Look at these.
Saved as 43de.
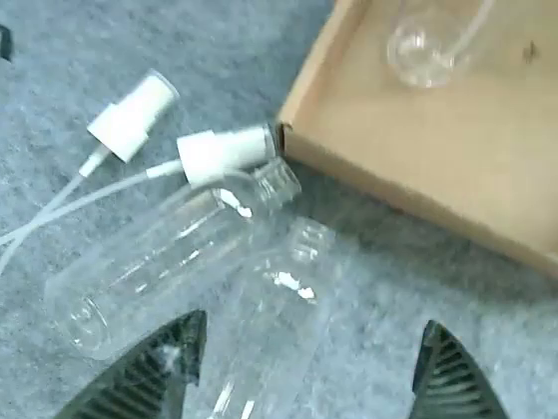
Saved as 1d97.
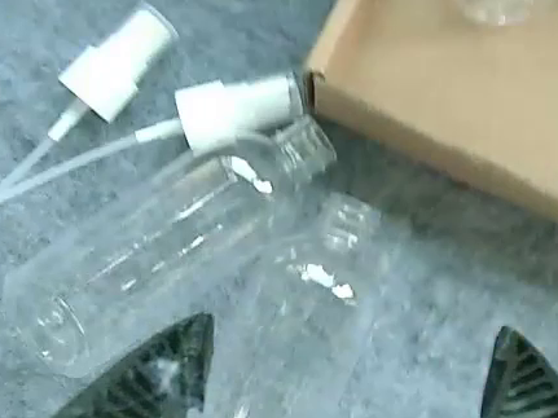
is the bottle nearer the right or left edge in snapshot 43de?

Left

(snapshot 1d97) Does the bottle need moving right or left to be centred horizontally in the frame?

Right

